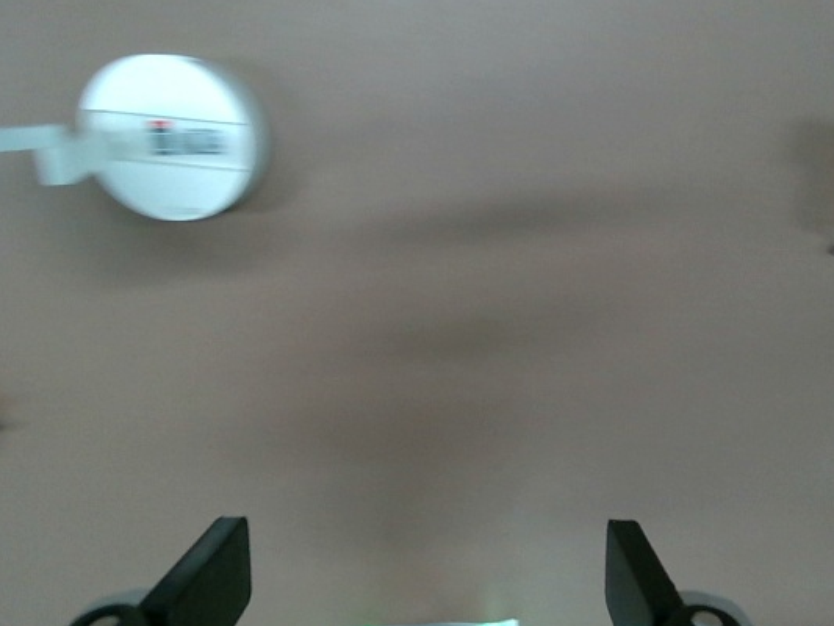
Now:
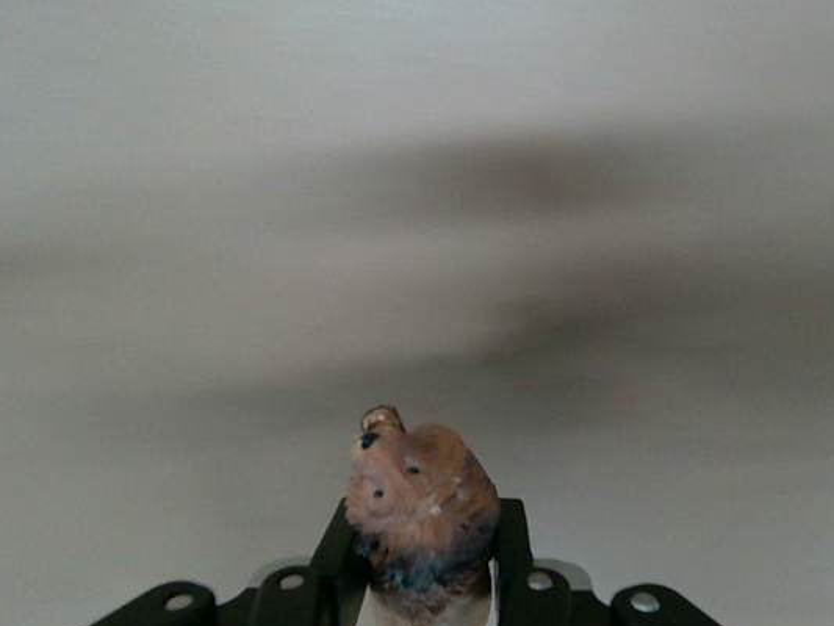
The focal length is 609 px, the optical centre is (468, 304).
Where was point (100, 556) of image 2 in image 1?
[409, 317]
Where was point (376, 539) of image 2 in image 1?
moved
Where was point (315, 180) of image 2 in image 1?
[581, 69]
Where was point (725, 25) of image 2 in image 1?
out of view
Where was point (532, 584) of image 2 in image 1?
on the gripper
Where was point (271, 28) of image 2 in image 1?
out of view
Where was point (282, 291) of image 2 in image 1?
[553, 135]
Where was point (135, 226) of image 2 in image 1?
[476, 96]
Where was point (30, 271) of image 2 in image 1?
[409, 124]
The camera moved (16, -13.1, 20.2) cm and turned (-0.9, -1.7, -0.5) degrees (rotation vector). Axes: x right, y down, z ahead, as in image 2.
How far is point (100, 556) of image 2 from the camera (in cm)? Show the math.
Match in image 1: (409, 317)
Lens distortion: small
With the camera's turn undone = (409, 317) rotated by (0.9, 1.7, 0.5) degrees = (427, 307)
Shift in x = 427 − 100 = 327 px
Pixels from centre = 427 − 468 = -41 px
Depth = (focal length × move right − pixels from centre × move ahead) / shift = (609 × 16 − (-41) × 20.2) / 327 = (9744 − (-828.2)) / 327 = 10572.2 / 327 = 32.3 cm
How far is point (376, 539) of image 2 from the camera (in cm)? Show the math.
Match in image 1: it moved, so can't triangulate
Depth ≈ 13.0 cm
